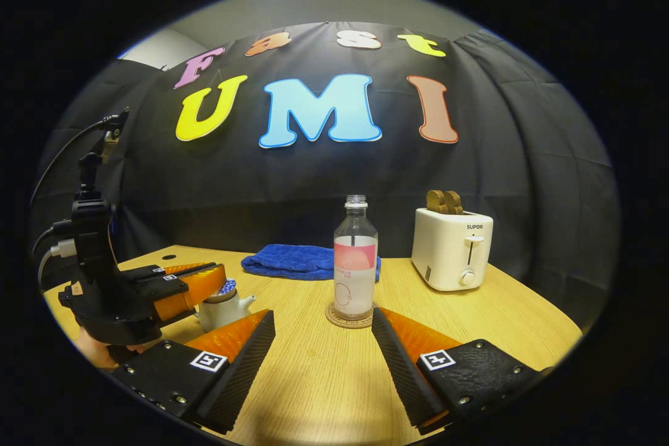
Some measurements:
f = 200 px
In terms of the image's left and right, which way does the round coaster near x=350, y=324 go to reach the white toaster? Right.
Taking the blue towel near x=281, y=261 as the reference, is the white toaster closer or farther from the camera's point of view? Closer.
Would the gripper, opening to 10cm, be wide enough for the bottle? Yes.
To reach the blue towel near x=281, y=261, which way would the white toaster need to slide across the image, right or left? Left.
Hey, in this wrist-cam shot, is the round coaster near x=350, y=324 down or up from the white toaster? Down.
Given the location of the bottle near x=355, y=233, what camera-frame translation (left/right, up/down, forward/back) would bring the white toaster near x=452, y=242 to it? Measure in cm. Left by 17.4cm, up by 2.0cm, back by 5.0cm.
